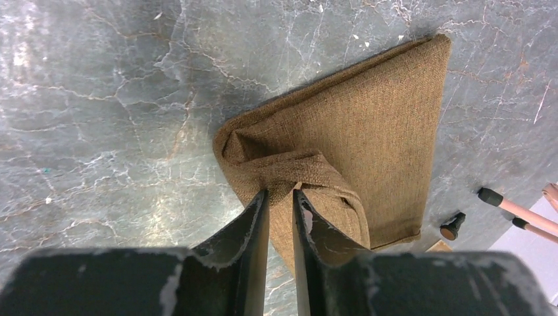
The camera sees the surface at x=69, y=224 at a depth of 15 cm.
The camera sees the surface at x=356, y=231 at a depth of 24 cm.
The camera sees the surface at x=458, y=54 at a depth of 21 cm.
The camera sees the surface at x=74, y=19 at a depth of 11 cm.
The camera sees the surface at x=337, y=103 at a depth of 17 cm.
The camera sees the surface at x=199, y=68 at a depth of 14 cm.
